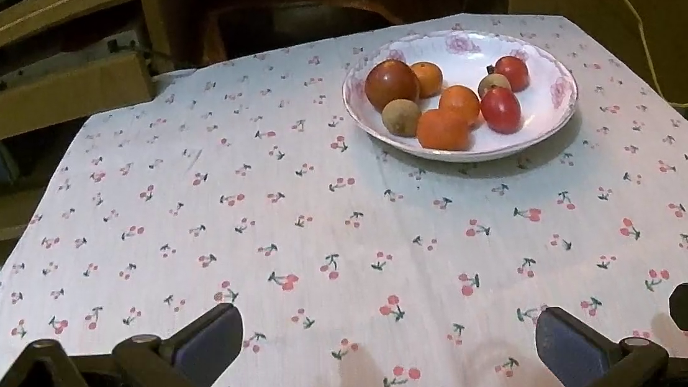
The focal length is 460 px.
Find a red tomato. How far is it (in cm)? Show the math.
Location: (500, 106)
Edge pixels: (501, 87), (501, 133)
Apparent size = 133 - 87 = 46 px
Actual size ≈ 3.3 cm
Depth = focal length * actual size / apparent size = 460 * 3.3 / 46 = 33.0 cm
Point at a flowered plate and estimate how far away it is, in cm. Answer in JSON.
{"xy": [465, 56], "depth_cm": 39.7}
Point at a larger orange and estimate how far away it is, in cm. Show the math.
Location: (462, 100)
Edge pixels: (442, 92), (479, 112)
Apparent size = sqrt((479 - 442)^2 + (112 - 92)^2) = 42 px
Actual size ≈ 3.0 cm
Depth = focal length * actual size / apparent size = 460 * 3.0 / 42 = 32.9 cm
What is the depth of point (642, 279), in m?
0.232
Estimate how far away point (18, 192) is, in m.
0.545
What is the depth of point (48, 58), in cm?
41.2
